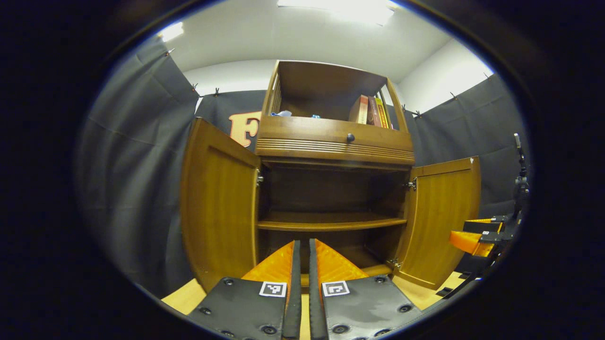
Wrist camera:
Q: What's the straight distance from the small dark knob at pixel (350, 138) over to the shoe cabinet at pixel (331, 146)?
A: about 6.8 cm
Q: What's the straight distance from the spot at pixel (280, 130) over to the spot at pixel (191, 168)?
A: about 33.7 cm
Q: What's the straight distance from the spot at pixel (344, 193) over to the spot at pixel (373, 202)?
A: about 17.8 cm
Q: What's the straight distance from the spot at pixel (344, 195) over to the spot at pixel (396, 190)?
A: about 30.0 cm
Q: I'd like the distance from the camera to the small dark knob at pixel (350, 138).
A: about 43.5 cm
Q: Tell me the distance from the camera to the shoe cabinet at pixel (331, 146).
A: about 44.8 cm
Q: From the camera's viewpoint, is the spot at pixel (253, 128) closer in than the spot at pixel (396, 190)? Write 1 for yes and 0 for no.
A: 0
